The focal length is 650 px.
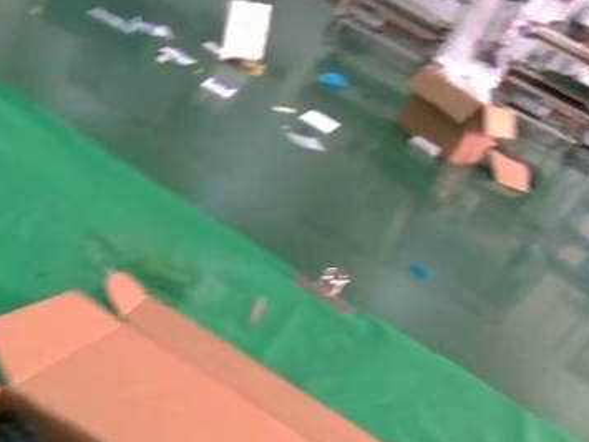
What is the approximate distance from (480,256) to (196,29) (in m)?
2.34

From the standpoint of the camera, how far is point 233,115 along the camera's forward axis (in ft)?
11.17

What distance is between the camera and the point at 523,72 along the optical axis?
6.10 meters

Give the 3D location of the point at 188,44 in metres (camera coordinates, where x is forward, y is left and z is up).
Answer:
(4.019, 0.650, 1.063)

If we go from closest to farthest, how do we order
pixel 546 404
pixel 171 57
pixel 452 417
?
pixel 452 417 → pixel 546 404 → pixel 171 57

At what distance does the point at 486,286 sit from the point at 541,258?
33.49 inches

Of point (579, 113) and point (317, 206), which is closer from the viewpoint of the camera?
point (317, 206)

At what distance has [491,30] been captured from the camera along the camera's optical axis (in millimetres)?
5318

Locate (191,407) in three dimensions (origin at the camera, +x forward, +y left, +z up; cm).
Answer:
(45.2, 7.4, -13.4)

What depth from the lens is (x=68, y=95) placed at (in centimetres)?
270.5

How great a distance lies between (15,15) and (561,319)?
303.7 centimetres

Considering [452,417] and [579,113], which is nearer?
[452,417]

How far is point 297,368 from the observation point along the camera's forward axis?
1.914ft

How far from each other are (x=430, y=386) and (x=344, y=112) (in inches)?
147.99

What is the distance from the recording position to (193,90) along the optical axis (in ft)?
11.31

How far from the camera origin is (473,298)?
2.96m

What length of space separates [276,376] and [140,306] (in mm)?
133

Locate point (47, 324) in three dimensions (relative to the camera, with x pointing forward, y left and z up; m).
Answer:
(0.439, 0.174, -0.072)

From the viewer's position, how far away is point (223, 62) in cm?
403.8

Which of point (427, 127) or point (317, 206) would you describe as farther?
point (427, 127)

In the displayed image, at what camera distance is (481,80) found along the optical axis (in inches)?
194.55

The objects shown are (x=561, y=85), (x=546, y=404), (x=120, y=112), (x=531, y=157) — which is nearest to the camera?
(x=546, y=404)

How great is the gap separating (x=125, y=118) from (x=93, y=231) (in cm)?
227.6
